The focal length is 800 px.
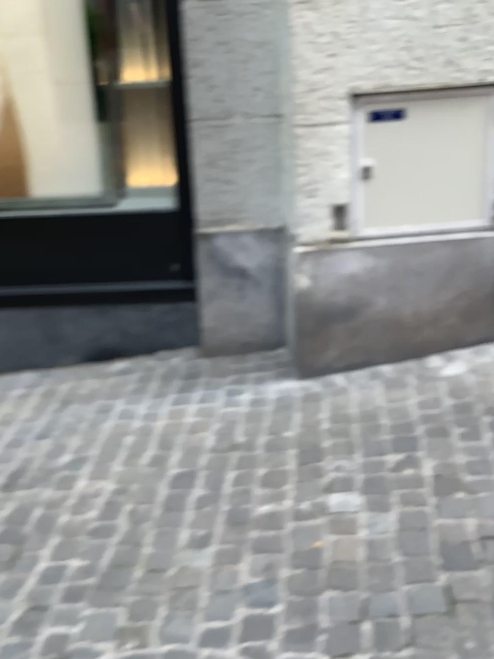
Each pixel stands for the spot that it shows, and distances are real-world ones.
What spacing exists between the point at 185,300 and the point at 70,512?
1.25 metres

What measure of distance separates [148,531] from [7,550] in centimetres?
44

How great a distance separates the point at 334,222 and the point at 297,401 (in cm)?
68

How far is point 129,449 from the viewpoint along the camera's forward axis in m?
2.90

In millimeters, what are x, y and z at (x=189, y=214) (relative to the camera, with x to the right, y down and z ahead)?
(-246, -488, 3394)

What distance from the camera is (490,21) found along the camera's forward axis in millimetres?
2791

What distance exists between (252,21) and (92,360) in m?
1.64

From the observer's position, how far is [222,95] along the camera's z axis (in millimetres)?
3096

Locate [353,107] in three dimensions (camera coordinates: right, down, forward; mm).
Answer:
(383, -800, 2864)

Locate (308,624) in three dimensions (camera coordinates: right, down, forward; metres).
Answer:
(0.15, 0.72, 2.01)

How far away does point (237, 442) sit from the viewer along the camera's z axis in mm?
2832

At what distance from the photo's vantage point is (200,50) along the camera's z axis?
3.01m

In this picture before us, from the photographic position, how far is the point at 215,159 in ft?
10.5

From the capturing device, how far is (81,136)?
135 inches

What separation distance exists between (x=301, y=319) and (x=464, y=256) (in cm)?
67

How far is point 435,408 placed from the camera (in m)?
2.82

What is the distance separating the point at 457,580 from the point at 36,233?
2.30m

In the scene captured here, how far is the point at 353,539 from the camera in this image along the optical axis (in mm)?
2258
